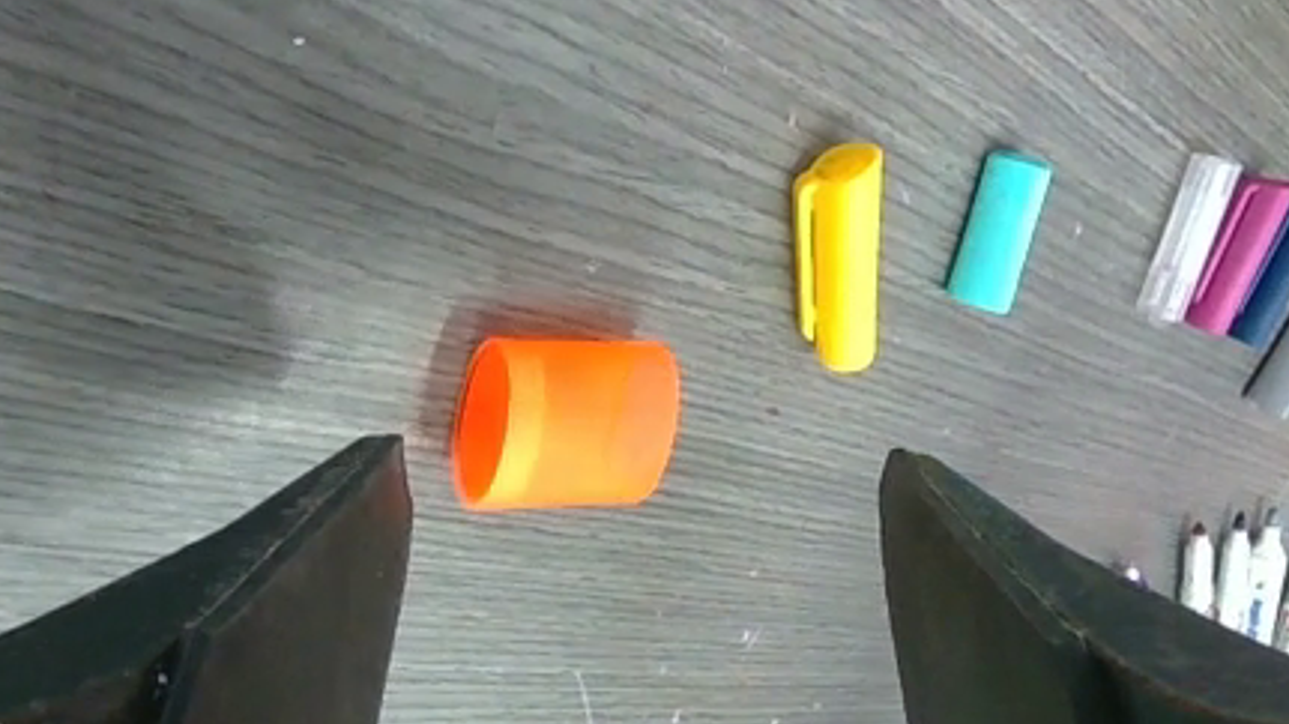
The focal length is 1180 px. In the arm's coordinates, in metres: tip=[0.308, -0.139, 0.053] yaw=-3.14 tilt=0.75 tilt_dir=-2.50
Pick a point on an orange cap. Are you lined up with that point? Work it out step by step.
Orange cap: at (569, 420)
Spot straight below the gripper: (532, 383)
Gap right in the picture ≈ 0.005 m
Gap up in the picture ≈ -0.007 m
Picture right, in the arm's axes = (cos(yaw), sin(yaw)) = (cos(-3.14), sin(-3.14)) = (-1.000, -0.002)
Picture up, in the arm's axes = (-sin(yaw), cos(yaw)) = (0.002, -1.000)
Move = gap right × picture right + gap up × picture up = 0.005 × (-1.000, -0.002) + (-0.007) × (0.002, -1.000) = (-0.005, 0.007) m
New position = tip + move = (0.308, -0.139) + (-0.005, 0.007) = (0.303, -0.132) m
Length of the move = √((-0.005)² + 0.007²) = 0.009 m
Lined up (within 0.02 m)? 0.009 < 0.02, so yes
